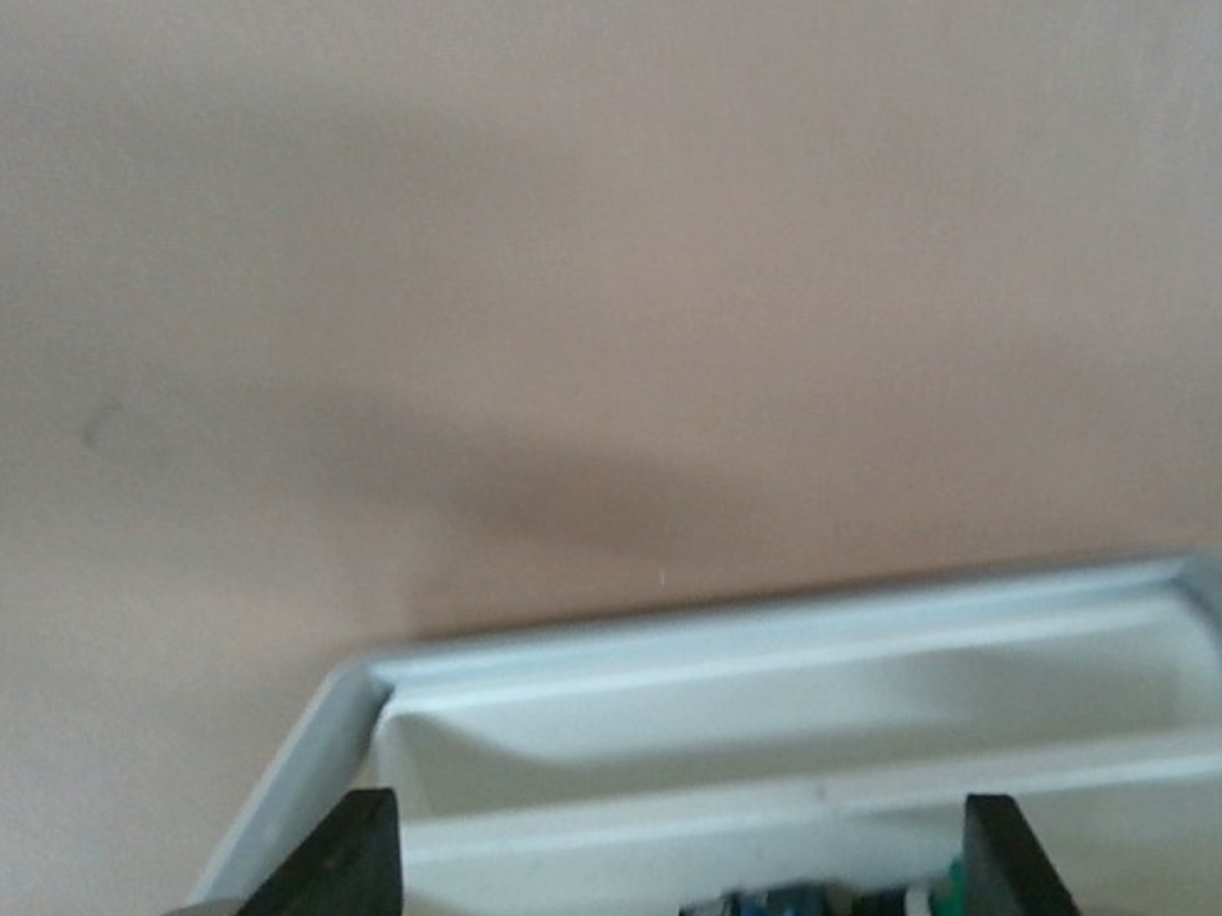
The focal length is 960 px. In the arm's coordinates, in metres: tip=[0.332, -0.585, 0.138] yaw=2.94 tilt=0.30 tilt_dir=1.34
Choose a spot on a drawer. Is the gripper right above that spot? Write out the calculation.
Drawer: at (808, 734)
Going straight down, the gripper lands at: (709, 505)
Offset right in the picture ≈ 0.029 m
Offset up in the picture ≈ -0.069 m
Picture right, in the arm's axes = (cos(yaw), sin(yaw)) = (cos(2.94), sin(2.94)) = (-0.980, 0.200)
Picture up, in the arm's axes = (-sin(yaw), cos(yaw)) = (-0.200, -0.980)
Move = offset right × picture right + offset up × picture up = 0.029 × (-0.980, 0.200) + (-0.069) × (-0.200, -0.980) = (-0.015, 0.073) m
New position = tip + move = (0.332, -0.585) + (-0.015, 0.073) = (0.317, -0.512) m
Length of the move = √((-0.015)² + 0.073²) = 0.075 m
Lined up (within 0.02 m)? 0.075 ≥ 0.02, so no
